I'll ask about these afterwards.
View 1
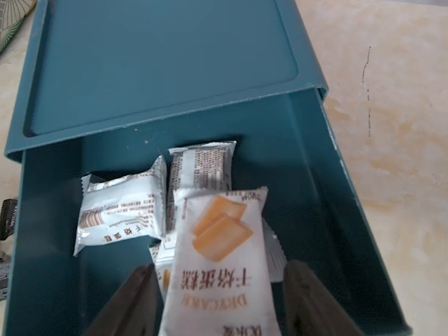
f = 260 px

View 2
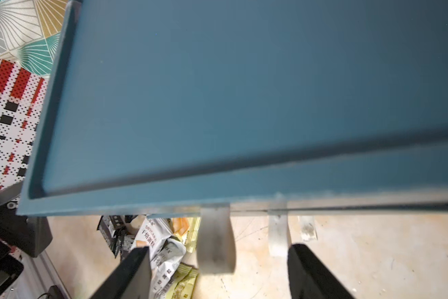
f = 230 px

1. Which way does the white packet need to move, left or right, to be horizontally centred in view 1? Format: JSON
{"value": "right"}
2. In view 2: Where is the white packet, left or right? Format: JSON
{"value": "left"}
